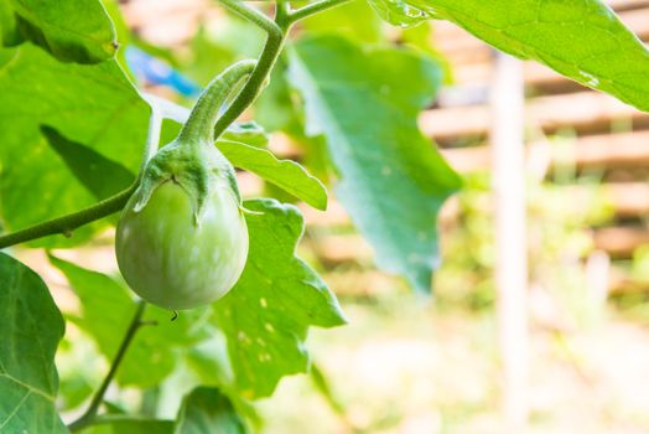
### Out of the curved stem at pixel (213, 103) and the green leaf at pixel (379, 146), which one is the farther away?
the green leaf

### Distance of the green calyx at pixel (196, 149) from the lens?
43.9 cm

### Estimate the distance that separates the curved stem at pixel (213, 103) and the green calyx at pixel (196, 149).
1.5 cm

